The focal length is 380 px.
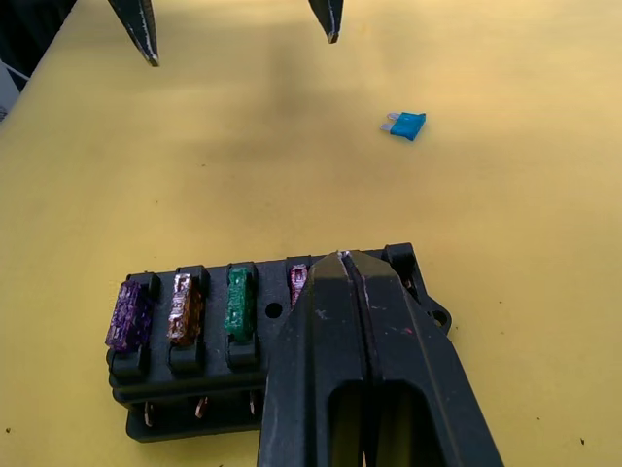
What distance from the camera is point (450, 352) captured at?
0.206 feet

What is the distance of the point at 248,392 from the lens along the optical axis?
0.112 meters

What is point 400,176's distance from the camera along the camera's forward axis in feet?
0.558

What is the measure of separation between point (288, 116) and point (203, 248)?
0.087m

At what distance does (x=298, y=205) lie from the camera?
0.166 m

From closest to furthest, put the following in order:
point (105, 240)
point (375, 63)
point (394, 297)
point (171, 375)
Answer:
point (394, 297), point (171, 375), point (105, 240), point (375, 63)

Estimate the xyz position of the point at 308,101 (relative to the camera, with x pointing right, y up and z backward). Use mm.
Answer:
(-2, 69, -207)

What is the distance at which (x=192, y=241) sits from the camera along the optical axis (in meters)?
0.158

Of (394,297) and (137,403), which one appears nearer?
(394,297)

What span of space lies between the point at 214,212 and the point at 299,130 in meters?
0.062

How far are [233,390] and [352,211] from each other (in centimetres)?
8.5

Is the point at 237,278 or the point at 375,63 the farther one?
the point at 375,63

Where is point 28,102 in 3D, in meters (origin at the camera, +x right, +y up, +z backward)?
(-0.173, 0.078, -0.231)

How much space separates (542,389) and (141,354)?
11.8 centimetres

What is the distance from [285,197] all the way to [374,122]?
6.4cm

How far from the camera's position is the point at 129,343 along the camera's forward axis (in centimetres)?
10.5

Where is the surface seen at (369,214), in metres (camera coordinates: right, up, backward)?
(0.024, 0.006, -0.159)

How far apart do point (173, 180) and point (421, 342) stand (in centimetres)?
14.9

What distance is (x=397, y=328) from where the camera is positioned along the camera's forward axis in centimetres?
6.5

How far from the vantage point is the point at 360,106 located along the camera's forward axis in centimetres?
20.1

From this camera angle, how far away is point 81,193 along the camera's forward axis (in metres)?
0.179

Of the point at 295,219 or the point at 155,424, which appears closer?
the point at 155,424

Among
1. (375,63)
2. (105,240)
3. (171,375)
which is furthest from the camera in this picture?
(375,63)
